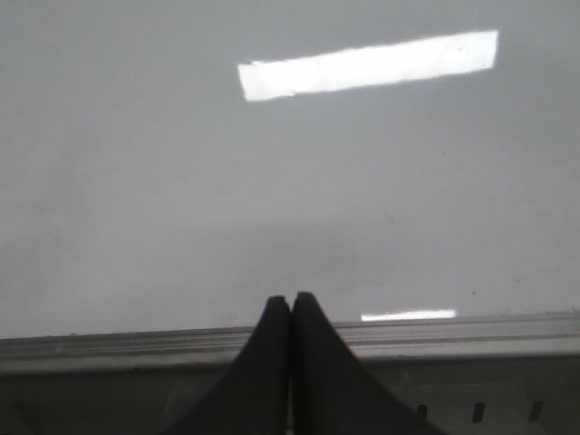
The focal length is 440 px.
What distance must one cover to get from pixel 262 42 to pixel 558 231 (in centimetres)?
18.6

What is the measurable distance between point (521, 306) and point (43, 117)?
0.920 ft

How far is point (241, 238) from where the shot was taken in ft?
0.783

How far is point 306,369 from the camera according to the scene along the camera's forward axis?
3.16 inches

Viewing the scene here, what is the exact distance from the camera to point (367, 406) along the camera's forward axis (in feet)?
0.222

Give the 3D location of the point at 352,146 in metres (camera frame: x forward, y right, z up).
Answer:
(0.240, 0.032, 0.033)

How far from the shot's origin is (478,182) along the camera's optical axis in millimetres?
229

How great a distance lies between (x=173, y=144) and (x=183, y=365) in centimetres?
11.9

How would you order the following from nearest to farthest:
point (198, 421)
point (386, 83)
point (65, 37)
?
point (198, 421) → point (386, 83) → point (65, 37)

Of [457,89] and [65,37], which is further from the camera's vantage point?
[65,37]

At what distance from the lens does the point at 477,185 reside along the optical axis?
229mm

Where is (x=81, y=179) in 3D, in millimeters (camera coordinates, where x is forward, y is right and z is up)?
(254, -121, 16)

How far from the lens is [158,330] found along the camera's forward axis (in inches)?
9.24

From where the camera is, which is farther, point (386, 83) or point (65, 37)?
point (65, 37)

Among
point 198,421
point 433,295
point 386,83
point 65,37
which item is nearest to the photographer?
point 198,421

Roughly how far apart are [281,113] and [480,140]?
107 mm

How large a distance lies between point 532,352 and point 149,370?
0.614ft

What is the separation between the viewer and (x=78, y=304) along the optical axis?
24.2cm

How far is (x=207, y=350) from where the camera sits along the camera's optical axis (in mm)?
227

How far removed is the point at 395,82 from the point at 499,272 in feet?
0.369

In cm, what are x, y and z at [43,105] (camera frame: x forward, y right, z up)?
(26.5, -14.8, 6.1)

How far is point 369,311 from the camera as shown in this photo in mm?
225

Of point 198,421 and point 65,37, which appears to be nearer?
point 198,421
